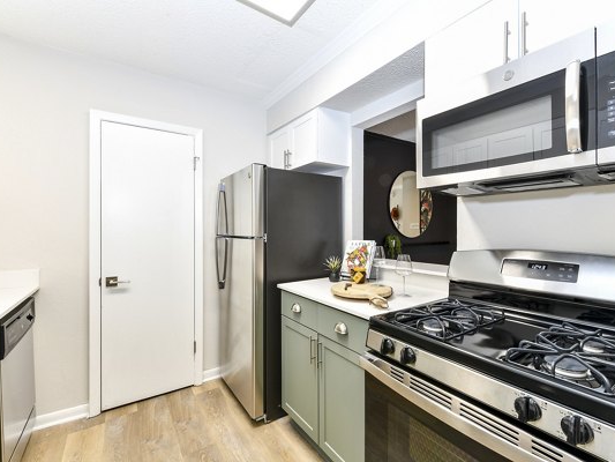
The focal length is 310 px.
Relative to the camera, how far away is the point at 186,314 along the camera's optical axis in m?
2.60

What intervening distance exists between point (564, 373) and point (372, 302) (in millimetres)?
801

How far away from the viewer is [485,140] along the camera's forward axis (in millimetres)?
1165

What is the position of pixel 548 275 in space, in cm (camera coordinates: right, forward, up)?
(93, 119, -17)

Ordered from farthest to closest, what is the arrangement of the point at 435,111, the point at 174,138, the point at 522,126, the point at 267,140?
the point at 267,140
the point at 174,138
the point at 435,111
the point at 522,126

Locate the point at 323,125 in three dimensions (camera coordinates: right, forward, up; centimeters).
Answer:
(12, 237, 80)

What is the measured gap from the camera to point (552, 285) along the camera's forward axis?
1.17 m

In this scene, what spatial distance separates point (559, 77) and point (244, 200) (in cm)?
178

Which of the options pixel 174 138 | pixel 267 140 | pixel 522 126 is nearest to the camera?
pixel 522 126

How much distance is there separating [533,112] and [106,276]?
2660mm

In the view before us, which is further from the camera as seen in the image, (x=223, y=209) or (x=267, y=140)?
(x=267, y=140)

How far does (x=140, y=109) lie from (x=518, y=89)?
2533 millimetres

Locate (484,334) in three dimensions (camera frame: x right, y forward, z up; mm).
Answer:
(618, 1079, -361)

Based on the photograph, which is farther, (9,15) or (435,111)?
(9,15)

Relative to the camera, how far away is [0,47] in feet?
6.77

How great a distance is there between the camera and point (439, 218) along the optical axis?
2746mm

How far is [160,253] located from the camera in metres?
2.49

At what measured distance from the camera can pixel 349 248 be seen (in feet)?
7.56

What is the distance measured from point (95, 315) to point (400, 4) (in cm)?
278

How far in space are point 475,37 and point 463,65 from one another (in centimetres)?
11

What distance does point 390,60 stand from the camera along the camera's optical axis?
171 cm

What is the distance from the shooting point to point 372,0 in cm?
170

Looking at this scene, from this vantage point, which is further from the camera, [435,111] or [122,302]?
[122,302]
